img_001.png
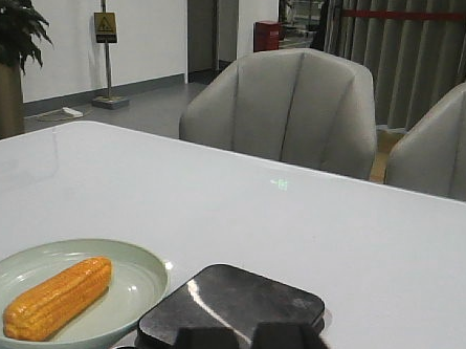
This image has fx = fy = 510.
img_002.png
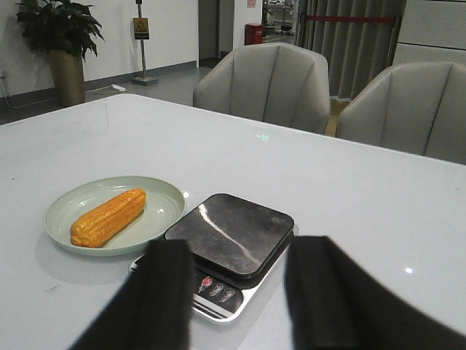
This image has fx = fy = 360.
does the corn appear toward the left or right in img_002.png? left
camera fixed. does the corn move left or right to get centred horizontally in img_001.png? right
